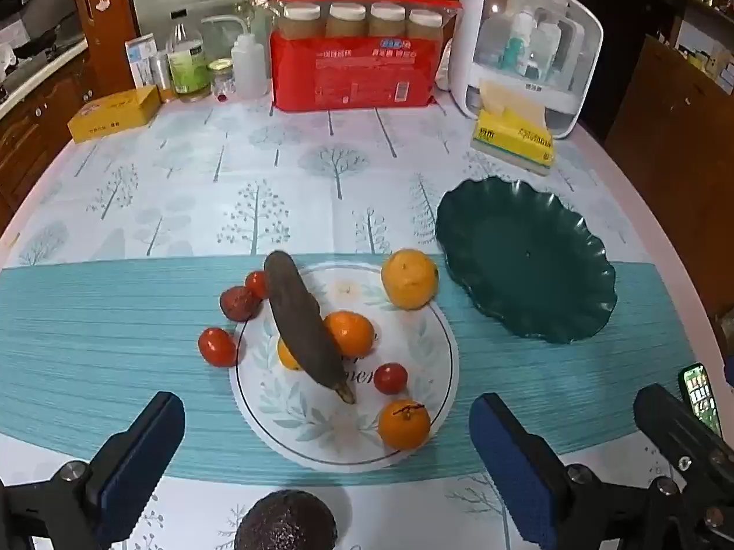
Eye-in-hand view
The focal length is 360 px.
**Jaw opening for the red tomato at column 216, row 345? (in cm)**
3.2 centimetres.

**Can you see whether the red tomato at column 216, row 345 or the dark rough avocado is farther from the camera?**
The red tomato.

